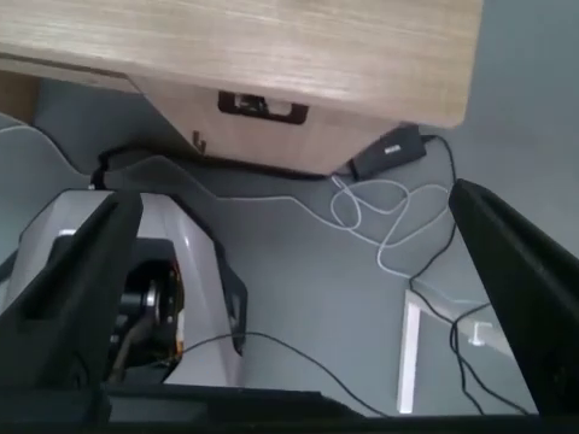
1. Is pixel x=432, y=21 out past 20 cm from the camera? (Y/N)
Y.
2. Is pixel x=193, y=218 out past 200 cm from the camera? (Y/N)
N.
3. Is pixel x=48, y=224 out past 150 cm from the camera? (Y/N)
N.
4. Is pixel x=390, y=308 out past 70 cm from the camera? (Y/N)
Y.
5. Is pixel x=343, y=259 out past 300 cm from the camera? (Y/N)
N.
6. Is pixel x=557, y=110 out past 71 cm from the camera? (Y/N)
Y.
